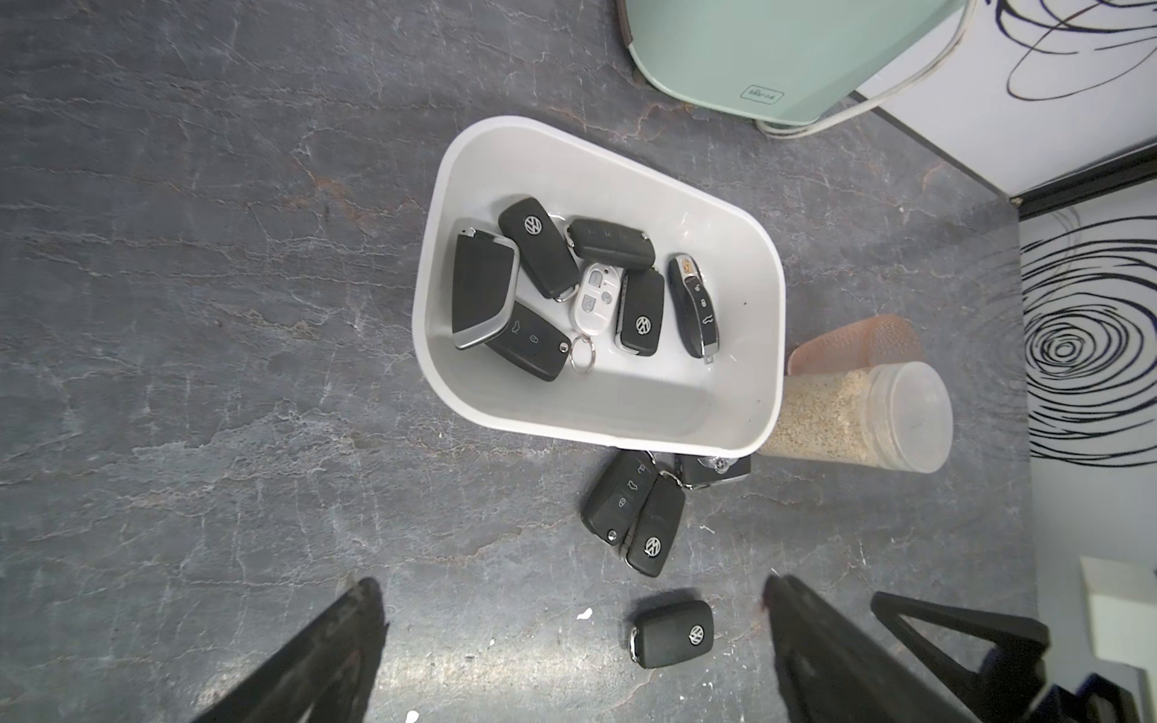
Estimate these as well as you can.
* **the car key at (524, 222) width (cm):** 3.4
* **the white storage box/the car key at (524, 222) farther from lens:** white storage box
